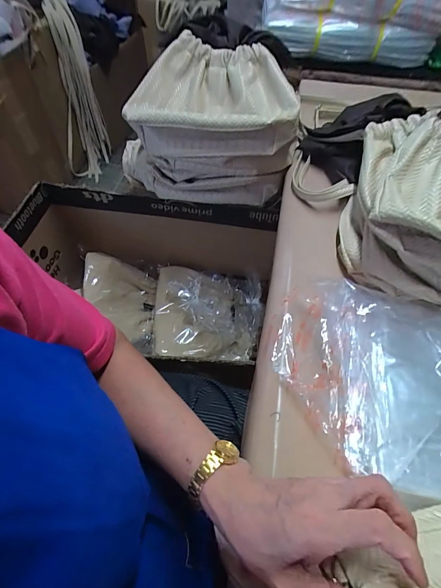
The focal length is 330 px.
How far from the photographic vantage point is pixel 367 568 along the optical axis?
236 mm

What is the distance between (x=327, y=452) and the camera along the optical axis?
35.3 centimetres

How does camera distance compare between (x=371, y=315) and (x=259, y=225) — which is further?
(x=259, y=225)

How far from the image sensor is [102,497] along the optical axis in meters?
0.22

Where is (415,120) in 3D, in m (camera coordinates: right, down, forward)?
(0.303, -0.269, 0.506)

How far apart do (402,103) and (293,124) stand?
182 mm

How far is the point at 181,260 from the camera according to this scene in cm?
96.6

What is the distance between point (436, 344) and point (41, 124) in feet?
5.79

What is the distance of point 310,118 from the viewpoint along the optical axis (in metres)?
0.78

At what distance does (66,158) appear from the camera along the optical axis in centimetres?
170.8

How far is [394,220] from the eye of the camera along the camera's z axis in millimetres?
367

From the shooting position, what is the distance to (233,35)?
0.62 m

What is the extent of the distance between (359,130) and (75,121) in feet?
5.57

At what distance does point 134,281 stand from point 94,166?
1317 mm

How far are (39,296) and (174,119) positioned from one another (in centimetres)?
44.2

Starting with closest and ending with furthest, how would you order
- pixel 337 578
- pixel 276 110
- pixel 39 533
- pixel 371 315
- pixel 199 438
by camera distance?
pixel 39 533
pixel 337 578
pixel 199 438
pixel 371 315
pixel 276 110

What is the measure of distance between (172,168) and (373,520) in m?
0.69

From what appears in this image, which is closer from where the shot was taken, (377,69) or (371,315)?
(371,315)

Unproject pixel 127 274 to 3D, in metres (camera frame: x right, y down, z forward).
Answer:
(-0.288, -0.060, 1.003)

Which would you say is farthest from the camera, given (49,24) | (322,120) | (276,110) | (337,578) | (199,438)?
(49,24)

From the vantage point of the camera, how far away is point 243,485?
0.27m

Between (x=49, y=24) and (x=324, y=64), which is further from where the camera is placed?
(x=49, y=24)

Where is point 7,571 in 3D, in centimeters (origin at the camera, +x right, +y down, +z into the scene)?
(-10.3, 13.4, 15.8)
